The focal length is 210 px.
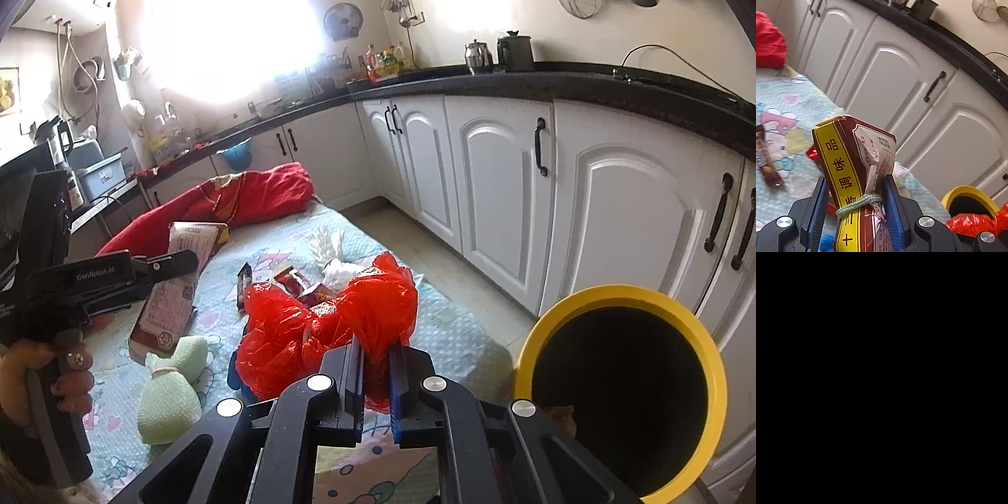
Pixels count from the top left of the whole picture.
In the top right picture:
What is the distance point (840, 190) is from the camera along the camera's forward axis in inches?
4.06

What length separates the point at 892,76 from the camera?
30.83 inches

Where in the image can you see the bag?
(987, 220)

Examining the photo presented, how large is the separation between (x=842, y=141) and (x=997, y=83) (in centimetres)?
59.4

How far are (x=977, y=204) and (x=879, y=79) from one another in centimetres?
58.0

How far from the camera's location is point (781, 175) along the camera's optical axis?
214mm

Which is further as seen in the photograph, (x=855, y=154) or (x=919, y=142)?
(x=919, y=142)

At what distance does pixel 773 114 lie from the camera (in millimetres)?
265

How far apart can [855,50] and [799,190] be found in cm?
76.4

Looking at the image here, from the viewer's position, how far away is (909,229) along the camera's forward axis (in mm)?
75

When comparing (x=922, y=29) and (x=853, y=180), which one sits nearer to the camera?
(x=853, y=180)

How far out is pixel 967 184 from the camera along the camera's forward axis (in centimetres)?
68.3

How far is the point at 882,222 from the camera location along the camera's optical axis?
0.10 meters

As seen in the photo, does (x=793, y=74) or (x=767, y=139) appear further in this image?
(x=793, y=74)

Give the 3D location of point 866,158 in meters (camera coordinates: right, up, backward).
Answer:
(-0.008, -0.016, -0.105)

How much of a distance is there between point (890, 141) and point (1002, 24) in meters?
1.19

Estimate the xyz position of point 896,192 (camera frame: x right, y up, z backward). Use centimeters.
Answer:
(0.8, -3.3, -10.0)

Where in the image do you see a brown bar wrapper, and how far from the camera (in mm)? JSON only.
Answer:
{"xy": [763, 156], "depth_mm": 203}

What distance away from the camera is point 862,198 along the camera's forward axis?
3.98 inches
